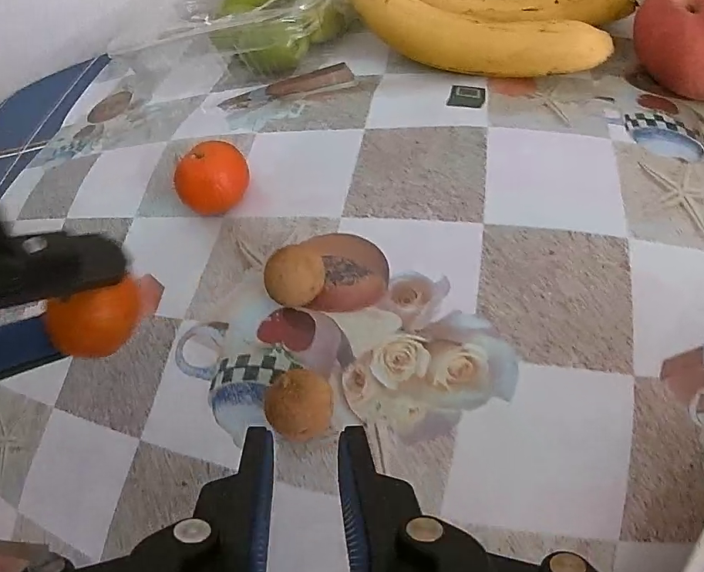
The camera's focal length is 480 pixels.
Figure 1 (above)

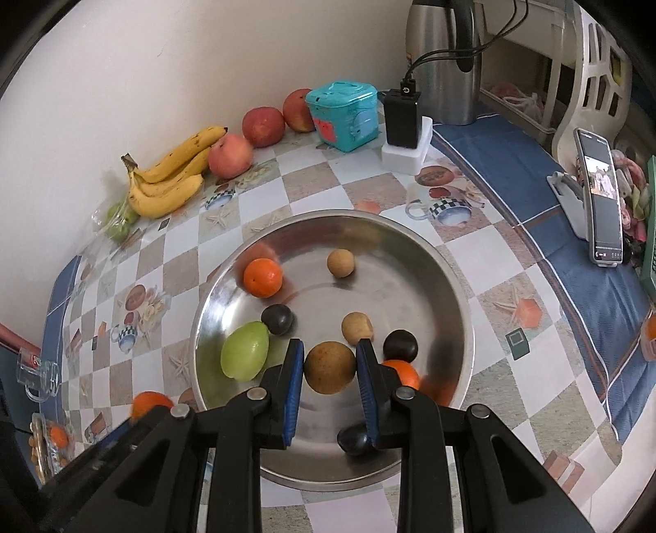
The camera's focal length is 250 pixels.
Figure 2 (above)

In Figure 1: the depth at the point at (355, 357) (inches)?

7.3

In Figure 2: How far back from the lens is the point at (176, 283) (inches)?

11.1

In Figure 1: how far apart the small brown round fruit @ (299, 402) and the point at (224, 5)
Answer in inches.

13.8

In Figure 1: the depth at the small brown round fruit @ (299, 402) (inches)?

6.5

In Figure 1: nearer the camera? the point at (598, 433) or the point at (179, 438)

point at (598, 433)

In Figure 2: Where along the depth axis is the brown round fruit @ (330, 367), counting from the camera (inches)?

4.4

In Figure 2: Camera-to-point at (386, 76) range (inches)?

14.7

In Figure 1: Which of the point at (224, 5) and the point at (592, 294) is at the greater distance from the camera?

point at (224, 5)

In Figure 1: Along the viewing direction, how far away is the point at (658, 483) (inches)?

5.2

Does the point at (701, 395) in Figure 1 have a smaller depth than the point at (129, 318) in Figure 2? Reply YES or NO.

YES

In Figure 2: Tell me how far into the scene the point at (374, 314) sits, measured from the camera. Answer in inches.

8.3

